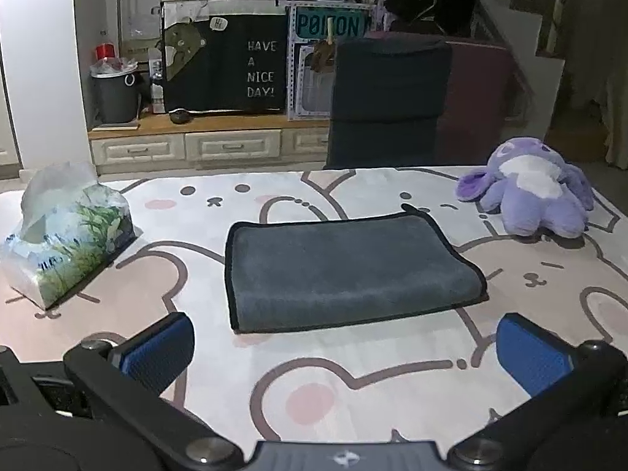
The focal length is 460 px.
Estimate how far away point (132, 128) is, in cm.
214.2
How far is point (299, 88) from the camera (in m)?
2.23
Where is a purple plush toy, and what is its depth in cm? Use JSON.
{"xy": [531, 192], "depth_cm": 67.2}
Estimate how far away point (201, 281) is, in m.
0.54
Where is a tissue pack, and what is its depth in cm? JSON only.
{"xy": [64, 247], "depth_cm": 46.9}
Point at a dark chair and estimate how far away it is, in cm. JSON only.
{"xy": [390, 100], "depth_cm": 142.2}
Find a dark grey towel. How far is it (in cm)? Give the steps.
Pixel: (350, 272)
Opposite edges: (224, 281), (464, 258)
Size in pixels = sqrt((464 - 224)**2 + (281 - 258)**2) = 241 px
Actual size ~ 30.9 cm
Distance from the camera = focal length * actual size / size in pixels = 460 * 30.9 / 241 = 59.0 cm
